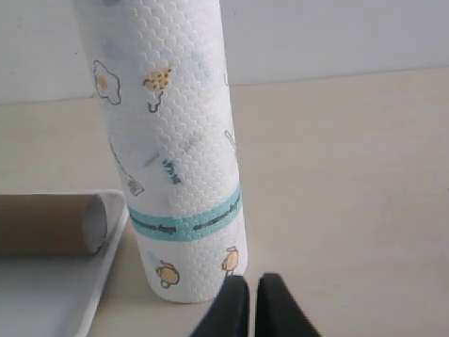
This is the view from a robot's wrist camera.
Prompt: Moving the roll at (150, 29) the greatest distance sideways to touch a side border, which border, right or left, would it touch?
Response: right

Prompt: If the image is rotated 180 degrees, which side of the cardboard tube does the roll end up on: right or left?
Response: left

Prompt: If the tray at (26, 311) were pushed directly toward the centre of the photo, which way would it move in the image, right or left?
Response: right

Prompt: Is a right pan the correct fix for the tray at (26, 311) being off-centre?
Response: no

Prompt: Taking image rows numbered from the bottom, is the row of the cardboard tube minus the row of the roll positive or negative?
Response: negative

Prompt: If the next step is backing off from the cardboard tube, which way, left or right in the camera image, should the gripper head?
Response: right

